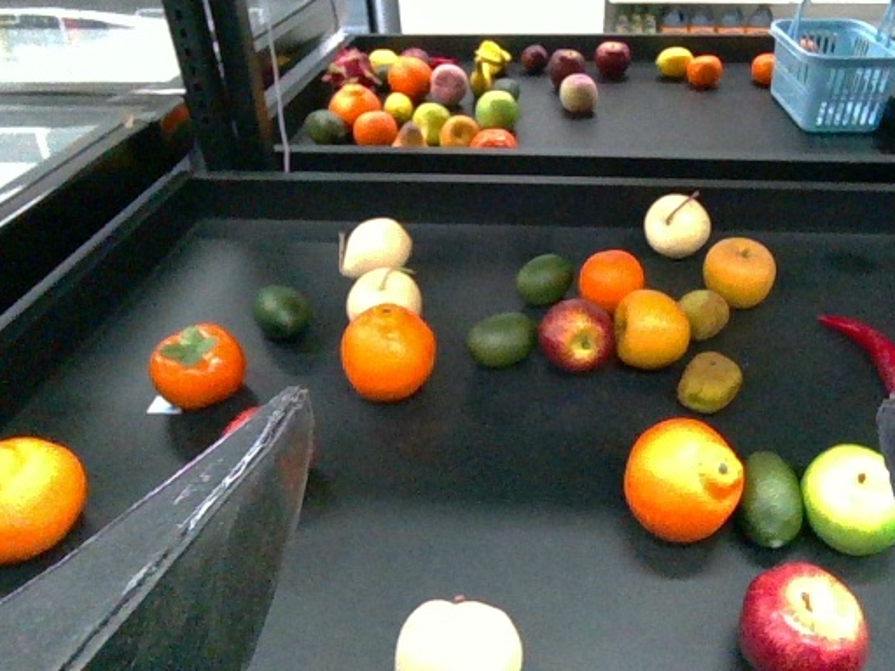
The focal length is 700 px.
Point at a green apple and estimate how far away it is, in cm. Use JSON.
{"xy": [852, 498], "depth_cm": 55.8}
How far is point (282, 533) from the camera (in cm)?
9.3
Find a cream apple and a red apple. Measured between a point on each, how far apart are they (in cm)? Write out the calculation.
Cream apple: pixel (458, 640), depth: about 44.6 cm
Red apple: pixel (803, 621), depth: about 46.1 cm
Difference in the image plane: about 22.8 cm
Depth difference = 46.1 - 44.6 = 1.5 cm
Total distance = sqrt(difference in the image plane^2 + depth difference^2) = sqrt(22.8^2 + 1.5^2) = 22.8 cm
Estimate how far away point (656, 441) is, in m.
0.577
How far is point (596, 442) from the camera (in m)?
0.675
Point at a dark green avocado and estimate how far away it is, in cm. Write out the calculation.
Location: (771, 500)
Edge pixels: (771, 451), (771, 549)
Apparent size = 549 - 451 = 98 px
Actual size: about 8.5 cm
Distance = focal length * actual size / apparent size = 700 * 8.5 / 98 = 60.7 cm
